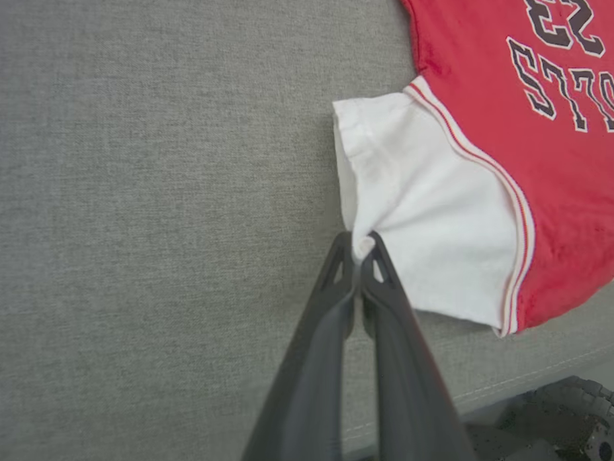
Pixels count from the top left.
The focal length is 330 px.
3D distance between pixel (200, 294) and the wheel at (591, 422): 0.506 metres.
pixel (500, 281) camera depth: 0.161 metres.
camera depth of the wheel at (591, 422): 0.363 metres.
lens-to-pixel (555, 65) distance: 0.227 metres.
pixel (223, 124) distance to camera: 0.169 metres.
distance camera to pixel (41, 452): 0.140 metres.
